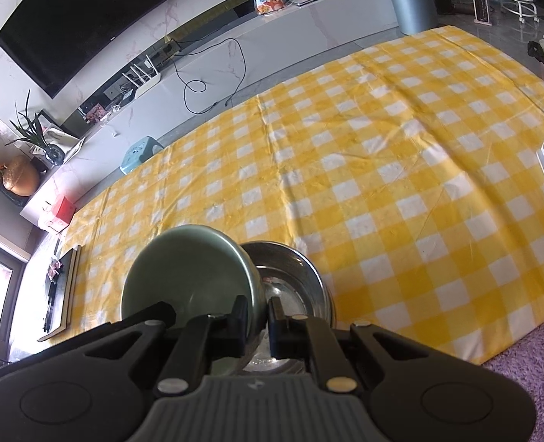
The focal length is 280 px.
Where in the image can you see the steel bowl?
(293,278)

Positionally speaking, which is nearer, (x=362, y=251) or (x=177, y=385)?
(x=177, y=385)

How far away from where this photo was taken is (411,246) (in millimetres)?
271

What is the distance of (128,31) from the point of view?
4.135ft

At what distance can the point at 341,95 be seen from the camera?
17.78 inches

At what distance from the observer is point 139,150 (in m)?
1.317

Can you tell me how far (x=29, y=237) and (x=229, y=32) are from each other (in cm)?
235.4

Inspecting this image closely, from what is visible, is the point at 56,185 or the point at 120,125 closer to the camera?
the point at 120,125

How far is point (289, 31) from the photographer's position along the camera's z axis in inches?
50.01

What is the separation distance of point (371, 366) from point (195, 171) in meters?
0.489

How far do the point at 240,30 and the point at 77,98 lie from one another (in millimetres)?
1170

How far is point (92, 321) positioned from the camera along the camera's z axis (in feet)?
1.372

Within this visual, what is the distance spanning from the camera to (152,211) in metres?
0.504

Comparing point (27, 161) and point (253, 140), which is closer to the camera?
point (253, 140)

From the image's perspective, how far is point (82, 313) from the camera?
0.444m

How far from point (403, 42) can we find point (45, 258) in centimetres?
244.7

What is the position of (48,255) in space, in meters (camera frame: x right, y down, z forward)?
(-1.662, 0.238, 1.663)

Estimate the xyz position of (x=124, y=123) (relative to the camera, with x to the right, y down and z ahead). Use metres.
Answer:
(-0.866, -0.592, 1.484)
